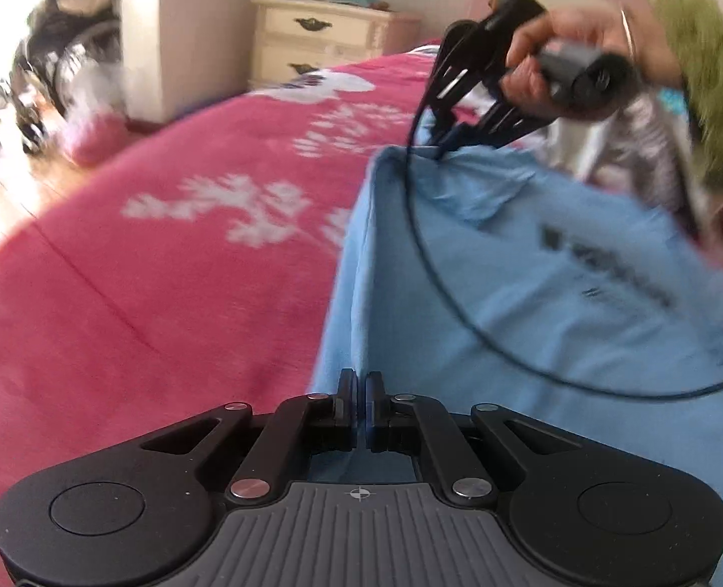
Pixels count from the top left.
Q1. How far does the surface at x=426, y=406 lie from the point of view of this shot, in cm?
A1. Roughly 9.8 cm.

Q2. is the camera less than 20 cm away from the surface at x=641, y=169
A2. no

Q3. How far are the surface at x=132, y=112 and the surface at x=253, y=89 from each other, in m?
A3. Estimated: 0.521 m.

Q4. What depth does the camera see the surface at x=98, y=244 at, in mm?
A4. The camera is 199 mm from the surface at x=98, y=244.

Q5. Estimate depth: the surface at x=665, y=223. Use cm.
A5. Depth: 36.7 cm.

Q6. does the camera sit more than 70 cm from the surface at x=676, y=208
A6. no

